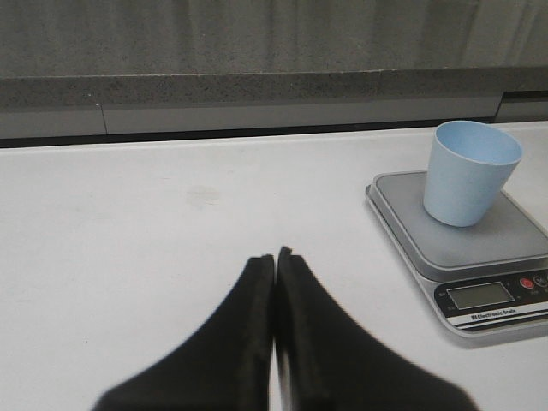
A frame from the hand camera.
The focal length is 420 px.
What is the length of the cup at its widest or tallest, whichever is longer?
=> around 0.102 metres
